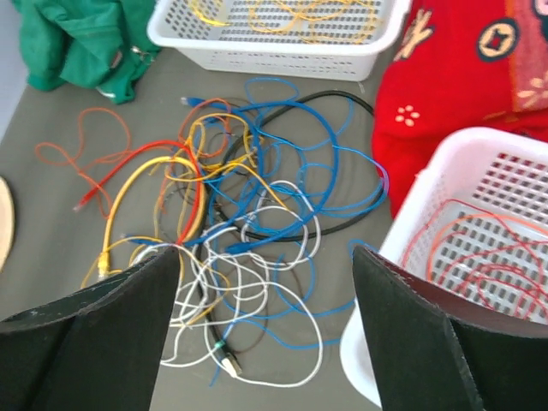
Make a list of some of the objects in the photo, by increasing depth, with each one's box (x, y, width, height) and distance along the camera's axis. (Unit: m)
1. white plastic basket: [340, 128, 208, 279], 0.332 m
2. red cloth: [372, 0, 176, 215], 0.340 m
3. orange string: [426, 212, 122, 70], 0.381 m
4. white cable: [160, 327, 58, 41], 0.414 m
5. white plastic basket: [147, 0, 264, 81], 0.424 m
6. white cable: [241, 180, 80, 91], 0.456 m
7. orange string: [157, 98, 74, 115], 0.504 m
8. green cloth: [12, 0, 147, 104], 0.523 m

